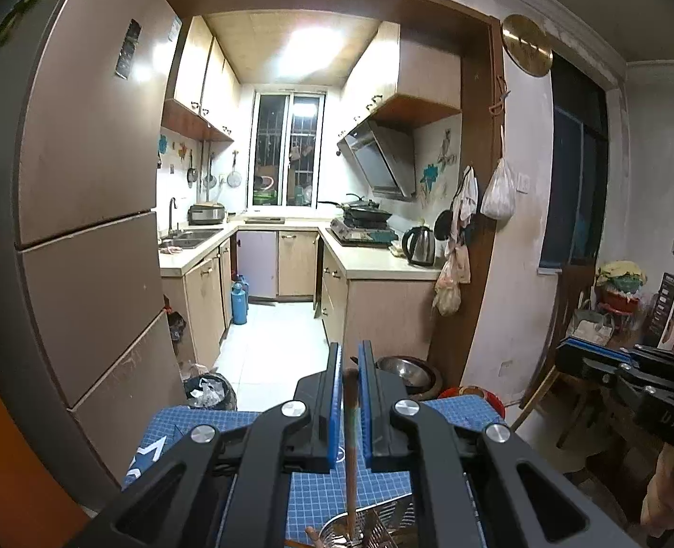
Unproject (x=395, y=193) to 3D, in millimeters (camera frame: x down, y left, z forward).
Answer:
(-588, -425, 2055)

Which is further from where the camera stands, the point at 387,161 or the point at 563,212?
the point at 387,161

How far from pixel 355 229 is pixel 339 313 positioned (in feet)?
1.944

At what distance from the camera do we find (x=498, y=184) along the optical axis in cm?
102.1

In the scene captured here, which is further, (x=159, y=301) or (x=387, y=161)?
(x=387, y=161)

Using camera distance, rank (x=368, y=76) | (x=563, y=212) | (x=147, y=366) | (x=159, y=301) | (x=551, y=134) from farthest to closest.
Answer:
(x=368, y=76)
(x=563, y=212)
(x=551, y=134)
(x=159, y=301)
(x=147, y=366)

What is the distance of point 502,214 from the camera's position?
104.2 cm

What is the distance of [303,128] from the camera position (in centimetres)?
296.6

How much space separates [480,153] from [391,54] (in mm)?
707

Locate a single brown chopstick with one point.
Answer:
(350, 448)

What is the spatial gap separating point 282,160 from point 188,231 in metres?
1.377

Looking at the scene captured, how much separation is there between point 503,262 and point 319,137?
2.525m

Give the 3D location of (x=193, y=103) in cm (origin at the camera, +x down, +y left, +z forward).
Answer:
(-105.2, 89.8, 142.6)

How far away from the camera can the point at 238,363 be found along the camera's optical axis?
1.889m

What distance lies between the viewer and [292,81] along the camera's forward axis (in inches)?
101.06

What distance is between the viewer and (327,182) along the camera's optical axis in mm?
3115

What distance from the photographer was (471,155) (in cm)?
118.3

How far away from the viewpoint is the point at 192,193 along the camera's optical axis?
2.623 meters
